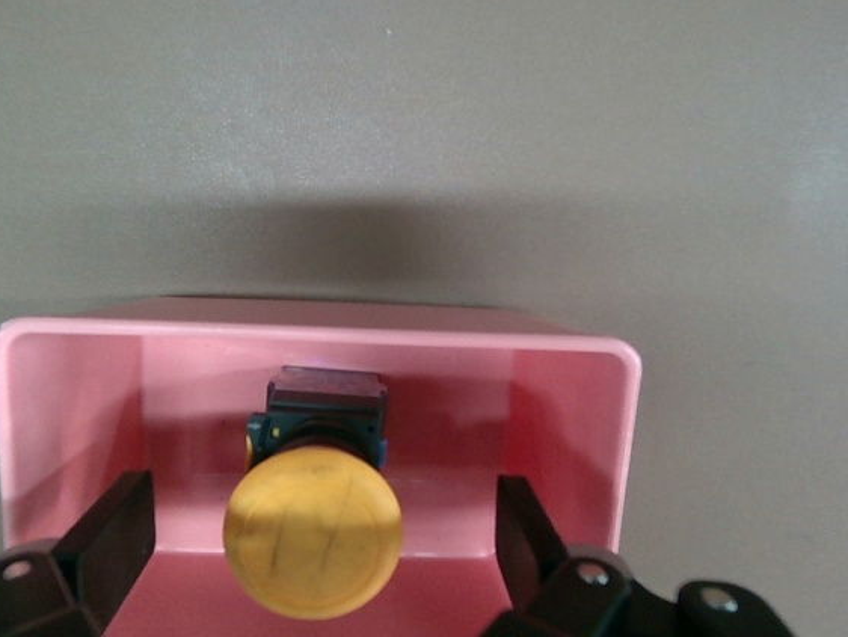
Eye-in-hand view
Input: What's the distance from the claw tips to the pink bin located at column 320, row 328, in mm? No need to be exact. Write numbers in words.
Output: Fifty-six millimetres
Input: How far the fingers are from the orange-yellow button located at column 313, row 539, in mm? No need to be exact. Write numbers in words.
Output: Forty-one millimetres
